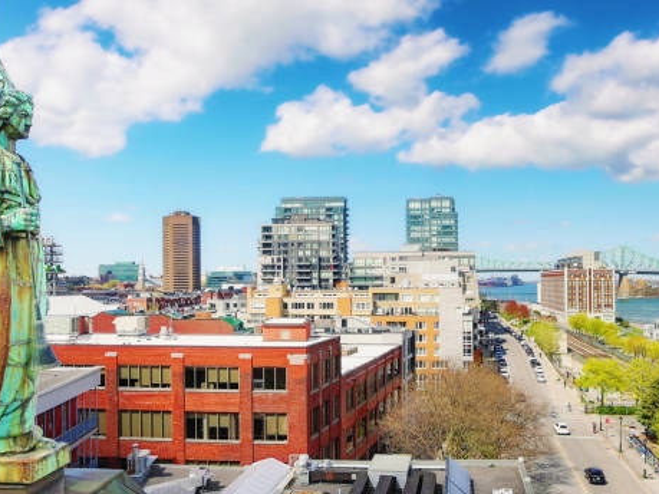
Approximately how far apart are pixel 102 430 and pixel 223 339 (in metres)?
9.99

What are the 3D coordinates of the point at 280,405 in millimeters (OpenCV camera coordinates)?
(-3151, 10226, 43896)

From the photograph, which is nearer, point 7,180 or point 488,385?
point 7,180

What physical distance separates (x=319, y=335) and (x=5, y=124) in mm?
43021

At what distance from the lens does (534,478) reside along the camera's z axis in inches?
2525

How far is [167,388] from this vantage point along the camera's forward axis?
4481 centimetres

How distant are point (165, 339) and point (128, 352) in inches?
150

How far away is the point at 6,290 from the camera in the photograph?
43.7ft

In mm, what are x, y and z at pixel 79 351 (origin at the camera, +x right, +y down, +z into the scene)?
(-16739, 6978, 45259)

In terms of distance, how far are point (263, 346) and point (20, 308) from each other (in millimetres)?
31299

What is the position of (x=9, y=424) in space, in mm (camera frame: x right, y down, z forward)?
(-6352, 3519, 13363)

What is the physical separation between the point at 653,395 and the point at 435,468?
5723 cm

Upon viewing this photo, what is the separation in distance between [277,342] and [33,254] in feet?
106

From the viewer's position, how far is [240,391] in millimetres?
44134

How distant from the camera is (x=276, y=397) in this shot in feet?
144

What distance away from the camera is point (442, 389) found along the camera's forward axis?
6307cm

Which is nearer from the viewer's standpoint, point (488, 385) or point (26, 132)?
point (26, 132)

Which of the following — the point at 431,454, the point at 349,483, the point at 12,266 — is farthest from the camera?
the point at 431,454

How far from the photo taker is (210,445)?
4395cm

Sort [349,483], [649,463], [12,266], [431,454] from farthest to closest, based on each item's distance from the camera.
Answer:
[649,463] > [431,454] > [349,483] > [12,266]

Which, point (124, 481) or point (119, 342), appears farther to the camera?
point (119, 342)

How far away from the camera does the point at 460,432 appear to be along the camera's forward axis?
2183 inches

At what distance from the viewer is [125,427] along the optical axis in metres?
44.9
